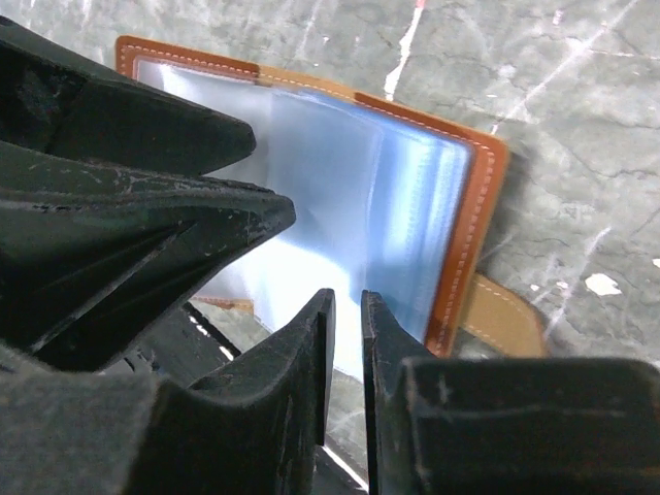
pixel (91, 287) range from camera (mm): 117
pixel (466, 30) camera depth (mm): 124
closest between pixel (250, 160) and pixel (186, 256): pixel (186, 256)
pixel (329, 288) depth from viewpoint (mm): 163
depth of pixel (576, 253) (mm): 120
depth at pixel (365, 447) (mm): 200
